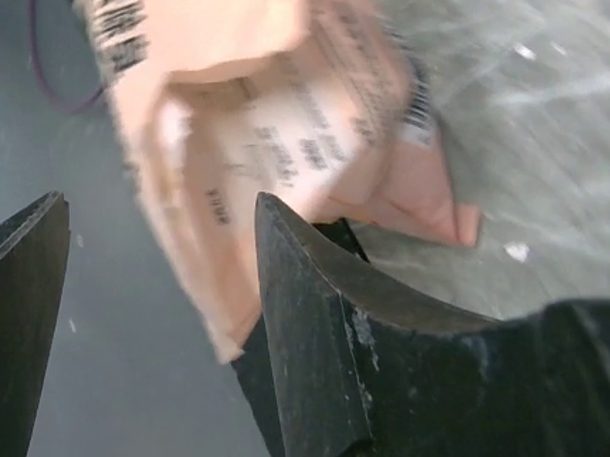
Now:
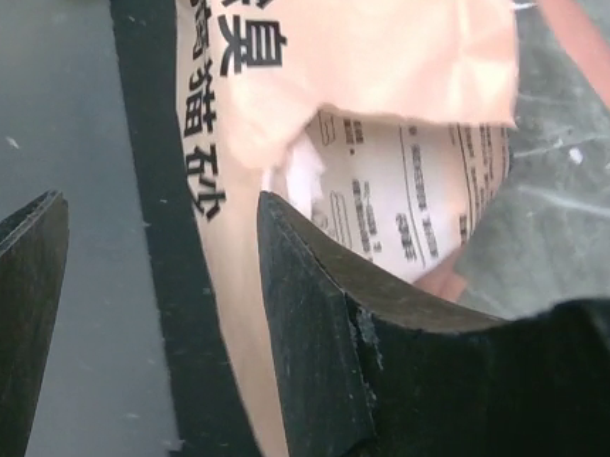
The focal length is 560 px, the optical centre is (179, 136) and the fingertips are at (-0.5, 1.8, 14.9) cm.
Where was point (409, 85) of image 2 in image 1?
[236, 38]
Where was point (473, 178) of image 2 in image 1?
[362, 88]
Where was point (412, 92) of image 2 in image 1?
[239, 42]
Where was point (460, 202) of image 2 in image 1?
[350, 109]
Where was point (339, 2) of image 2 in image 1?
[185, 9]
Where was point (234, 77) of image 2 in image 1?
[117, 81]
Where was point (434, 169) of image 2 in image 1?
[322, 94]
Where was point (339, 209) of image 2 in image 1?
[257, 155]
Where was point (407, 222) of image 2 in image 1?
[314, 143]
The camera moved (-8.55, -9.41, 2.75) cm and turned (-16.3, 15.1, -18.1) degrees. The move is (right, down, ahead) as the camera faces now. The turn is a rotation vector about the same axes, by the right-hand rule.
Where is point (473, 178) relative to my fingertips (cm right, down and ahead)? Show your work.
Match in image 1: (362, 88)
Lens distortion: small
Without the rotation = (362, 88) rotated by (16.3, -15.1, 18.1) degrees = (246, -34)
Disparity in x = 246 − 473 = -227 px
Pixels from centre = 246 − 179 = 67 px
Depth = (focal length × move right − pixels from centre × move ahead) / disparity = (560 × (-8.55) − 67 × 2.75) / (-227) = (-4788 − 184.25) / (-227) = -4972.25 / (-227) = 21.9 cm
Right of the camera = (x − centre x) × depth / focal length = (473 − 179) × 21.9 / 560 = 11.5 cm
Down from the camera = (y − centre y) × depth / focal length = (178 − 136) × 21.9 / 560 = 1.6 cm
From the fingertips = (right, down, depth) − fingertips = (11.5, 1.6, 21.9) − (-0.5, 1.8, 14.9) = (12.0, -0.2, 7.0) cm
Between the fingers? no
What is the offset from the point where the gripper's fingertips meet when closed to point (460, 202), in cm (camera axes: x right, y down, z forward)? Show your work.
Match in image 1: (350, 109)
Lens distortion: small
Without the rotation = (350, 109) rotated by (16.3, -15.1, 18.1) degrees = (228, -18)
Disparity in x = 228 − 460 = -232 px
Pixels from centre = 228 − 179 = 49 px
Depth = (focal length × move right − pixels from centre × move ahead) / disparity = (560 × (-8.55) − 49 × 2.75) / (-232) = (-4788 − 134.75) / (-232) = -4922.75 / (-232) = 21.2 cm
Right of the camera = (x − centre x) × depth / focal length = (460 − 179) × 21.2 / 560 = 10.6 cm
Down from the camera = (y − centre y) × depth / focal length = (202 − 136) × 21.2 / 560 = 2.5 cm
From the fingertips = (right, down, depth) − fingertips = (10.6, 2.5, 21.2) − (-0.5, 1.8, 14.9) = (11.1, 0.7, 6.3) cm
Between the fingers? no
